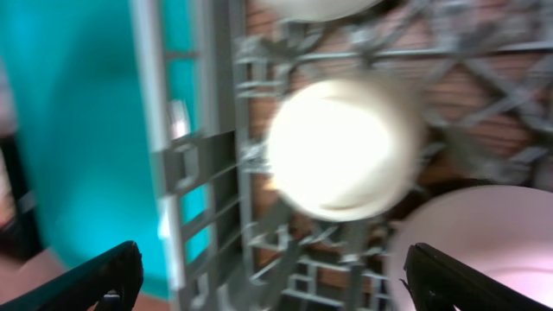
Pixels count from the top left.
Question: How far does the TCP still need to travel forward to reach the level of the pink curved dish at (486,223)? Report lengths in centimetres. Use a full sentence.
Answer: Only counting the approach direction, the pink curved dish at (486,223) is forward of the fingertip plane by 3.4 centimetres.

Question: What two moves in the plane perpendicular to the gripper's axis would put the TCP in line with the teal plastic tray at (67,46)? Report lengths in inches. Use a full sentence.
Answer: Aligning the claw with the teal plastic tray at (67,46) in the gripper frame takes 9.0 inches to the left and 2.1 inches up.

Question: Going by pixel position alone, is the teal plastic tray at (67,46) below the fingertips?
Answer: No.

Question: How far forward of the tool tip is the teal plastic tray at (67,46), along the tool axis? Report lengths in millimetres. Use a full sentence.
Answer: The teal plastic tray at (67,46) lies ahead of the gripper tips, along the gripper axis, by 255 millimetres.

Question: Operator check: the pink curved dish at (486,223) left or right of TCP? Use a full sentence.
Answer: For alignment with the pink curved dish at (486,223), the direction of travel is right.

